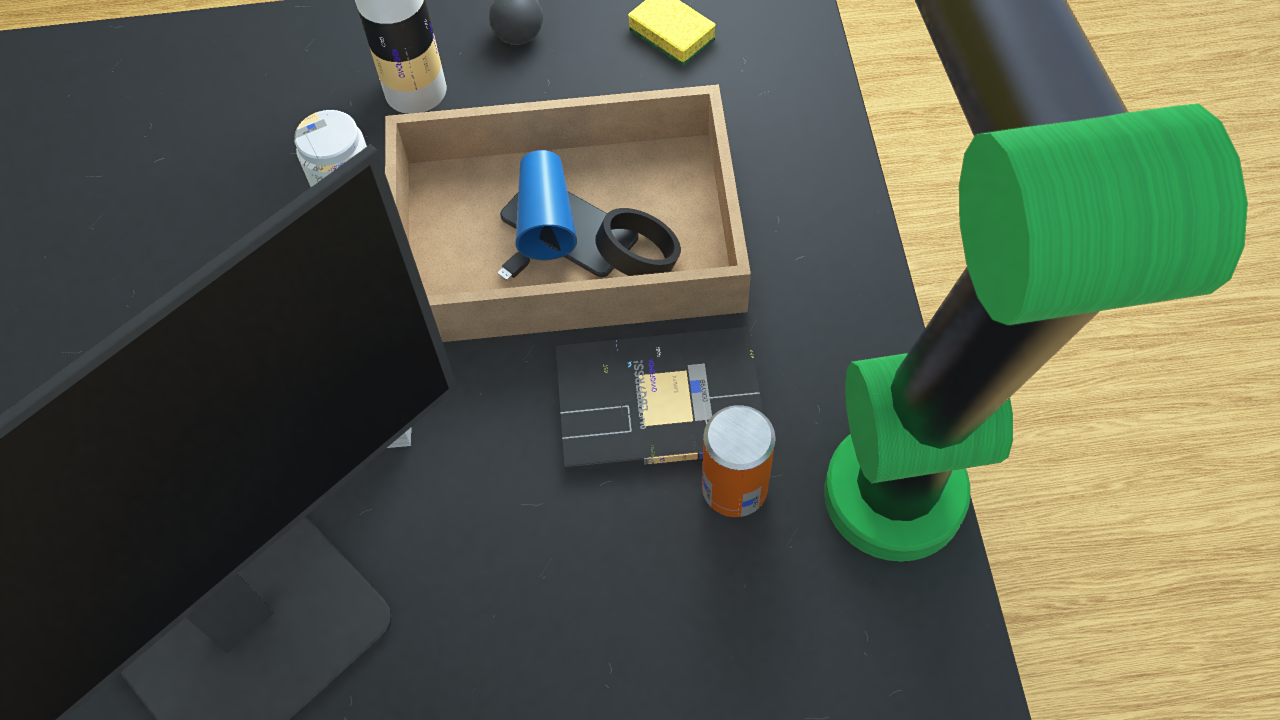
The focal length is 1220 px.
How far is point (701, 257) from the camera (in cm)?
136.5
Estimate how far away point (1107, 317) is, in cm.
207.0
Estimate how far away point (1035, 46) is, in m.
0.696
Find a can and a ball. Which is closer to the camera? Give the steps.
Can: pixel (737, 460), depth ≈ 111.1 cm
Ball: pixel (516, 20), depth ≈ 148.2 cm
Compare the depths: 111.1 < 148.2
Closer to the camera: can
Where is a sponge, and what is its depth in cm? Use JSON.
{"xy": [672, 28], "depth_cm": 150.2}
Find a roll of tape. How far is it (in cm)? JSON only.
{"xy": [641, 227], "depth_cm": 136.7}
